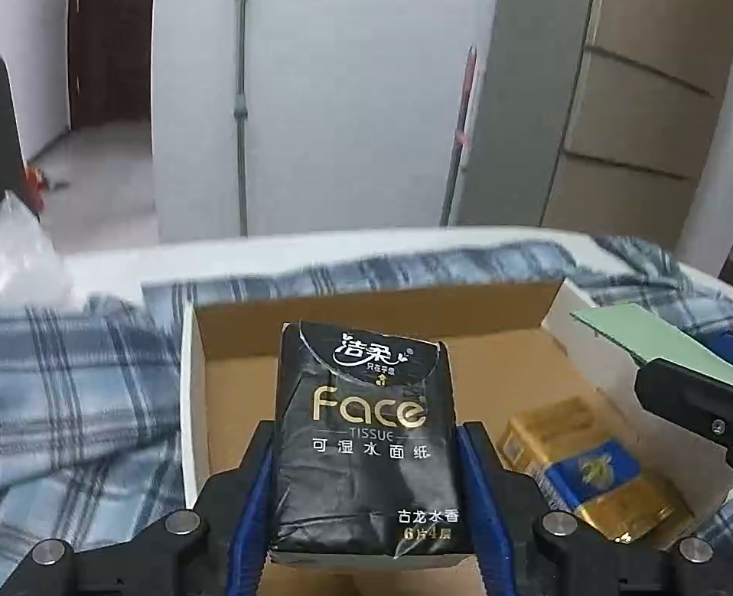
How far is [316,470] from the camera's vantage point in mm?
99

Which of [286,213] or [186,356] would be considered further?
[286,213]

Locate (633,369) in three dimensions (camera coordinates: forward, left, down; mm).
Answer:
(242, -156, 41)

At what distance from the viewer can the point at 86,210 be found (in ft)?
6.848

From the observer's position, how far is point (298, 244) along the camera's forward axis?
0.389m

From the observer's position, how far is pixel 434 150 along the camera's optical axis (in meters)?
1.380

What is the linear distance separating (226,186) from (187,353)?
3.903 feet

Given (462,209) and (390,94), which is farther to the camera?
(462,209)

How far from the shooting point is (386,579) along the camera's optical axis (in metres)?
0.146

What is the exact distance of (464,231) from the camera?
455 mm

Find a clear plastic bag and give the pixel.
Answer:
(12, 262)

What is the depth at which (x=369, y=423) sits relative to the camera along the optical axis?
0.109 meters

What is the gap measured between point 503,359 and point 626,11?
3.069 ft

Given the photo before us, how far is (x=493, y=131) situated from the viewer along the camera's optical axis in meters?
1.249

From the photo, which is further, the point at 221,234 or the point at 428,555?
the point at 221,234

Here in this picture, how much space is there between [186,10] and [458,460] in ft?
4.177

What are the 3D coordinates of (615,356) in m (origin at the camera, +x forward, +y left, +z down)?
(0.255, -0.151, 0.035)

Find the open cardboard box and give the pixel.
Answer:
(219, 408)

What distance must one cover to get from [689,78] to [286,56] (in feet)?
3.428
